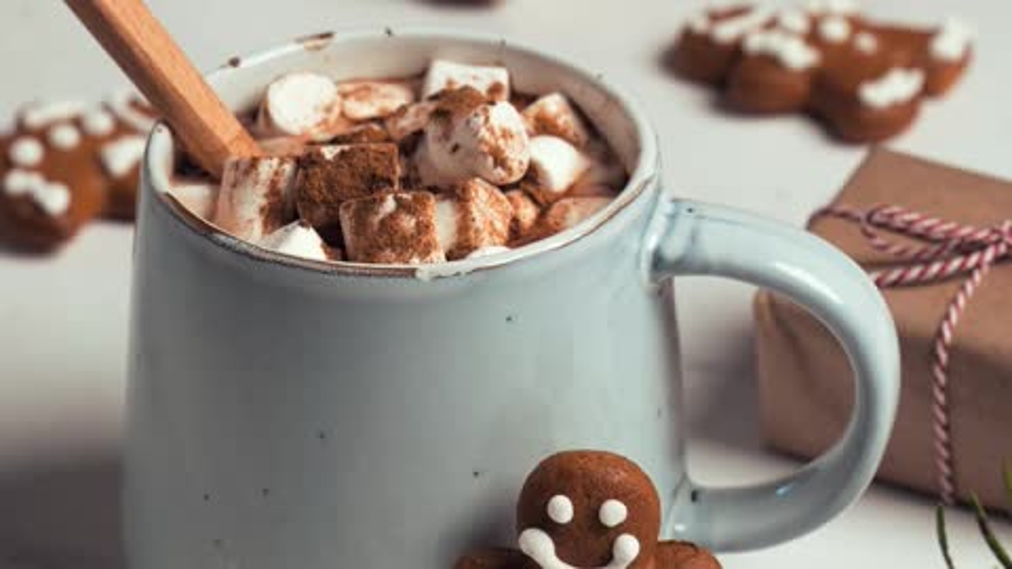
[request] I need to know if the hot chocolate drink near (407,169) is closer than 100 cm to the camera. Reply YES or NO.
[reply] YES
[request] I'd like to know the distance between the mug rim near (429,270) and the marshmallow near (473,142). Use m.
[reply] about 0.033 m
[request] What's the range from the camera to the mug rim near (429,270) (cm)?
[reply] about 44.2 cm
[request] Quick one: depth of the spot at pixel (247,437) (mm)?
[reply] about 461 mm
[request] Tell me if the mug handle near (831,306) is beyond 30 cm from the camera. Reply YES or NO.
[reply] YES
